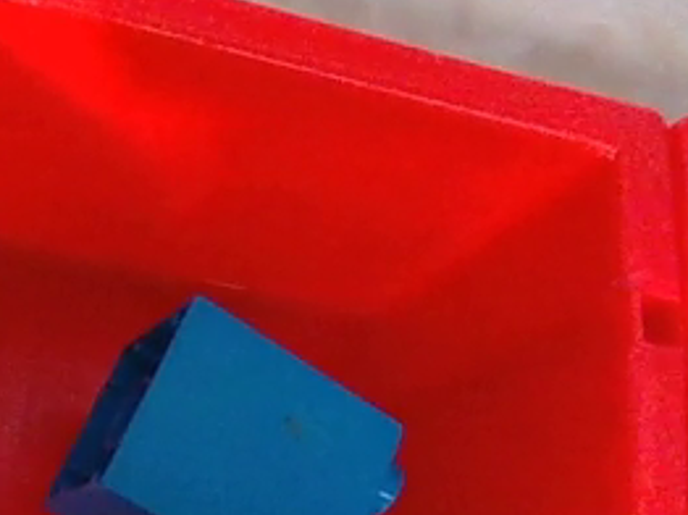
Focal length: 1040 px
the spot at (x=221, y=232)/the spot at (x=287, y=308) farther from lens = spot at (x=287, y=308)
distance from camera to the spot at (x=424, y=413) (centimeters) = 20.0
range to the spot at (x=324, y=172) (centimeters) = 16.5
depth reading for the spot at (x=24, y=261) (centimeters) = 19.3
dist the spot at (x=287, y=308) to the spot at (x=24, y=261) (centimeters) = 5.4
